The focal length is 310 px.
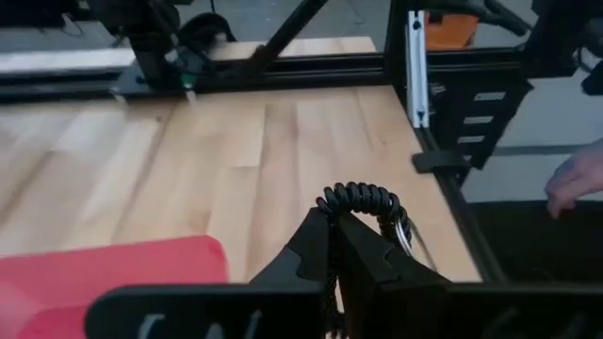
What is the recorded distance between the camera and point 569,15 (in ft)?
1.316

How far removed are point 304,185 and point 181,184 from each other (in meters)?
0.137

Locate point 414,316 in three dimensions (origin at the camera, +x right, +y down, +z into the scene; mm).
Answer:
(16, 21, 44)

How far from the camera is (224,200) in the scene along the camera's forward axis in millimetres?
318

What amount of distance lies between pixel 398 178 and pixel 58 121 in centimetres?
47.3

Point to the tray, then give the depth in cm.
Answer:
(104, 268), 21.5 cm

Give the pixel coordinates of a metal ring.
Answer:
(405, 231)

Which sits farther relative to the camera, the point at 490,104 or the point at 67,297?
the point at 490,104

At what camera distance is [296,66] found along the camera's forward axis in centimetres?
46.8

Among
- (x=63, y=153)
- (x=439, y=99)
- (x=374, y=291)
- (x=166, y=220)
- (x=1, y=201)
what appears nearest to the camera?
(x=374, y=291)

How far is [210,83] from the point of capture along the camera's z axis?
1.506ft

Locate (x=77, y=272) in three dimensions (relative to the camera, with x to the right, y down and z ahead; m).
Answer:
(-0.164, 0.073, 0.218)

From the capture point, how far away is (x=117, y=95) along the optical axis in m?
0.447

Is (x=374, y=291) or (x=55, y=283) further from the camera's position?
(x=55, y=283)

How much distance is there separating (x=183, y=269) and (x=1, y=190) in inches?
11.89

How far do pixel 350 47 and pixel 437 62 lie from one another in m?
0.138

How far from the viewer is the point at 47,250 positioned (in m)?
0.286

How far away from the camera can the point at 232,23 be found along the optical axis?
2.062ft

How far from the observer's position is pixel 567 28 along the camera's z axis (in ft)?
1.345

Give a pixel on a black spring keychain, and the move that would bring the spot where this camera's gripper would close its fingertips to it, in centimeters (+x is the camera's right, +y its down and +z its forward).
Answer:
[363, 203], offset (1.0, -0.8, -0.7)
